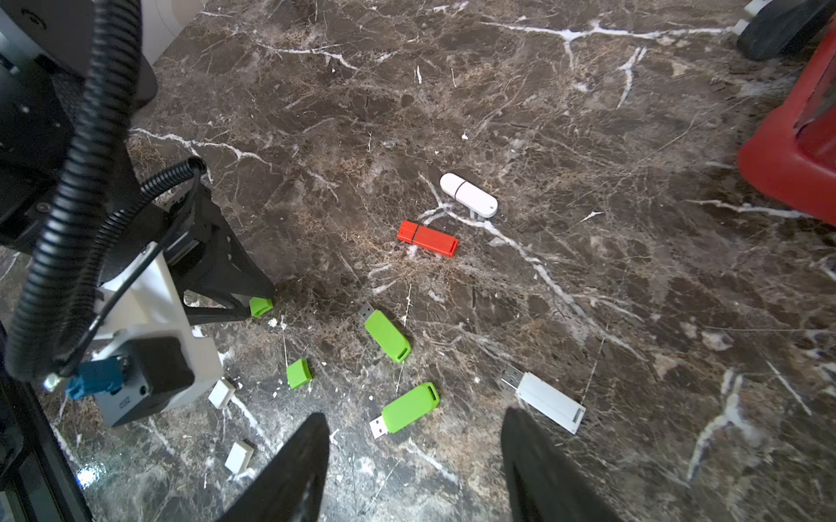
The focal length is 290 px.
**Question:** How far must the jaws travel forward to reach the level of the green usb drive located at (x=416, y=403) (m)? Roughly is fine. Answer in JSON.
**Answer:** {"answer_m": 0.09}

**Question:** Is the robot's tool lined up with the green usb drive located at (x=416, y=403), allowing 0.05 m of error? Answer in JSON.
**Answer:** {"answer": false}

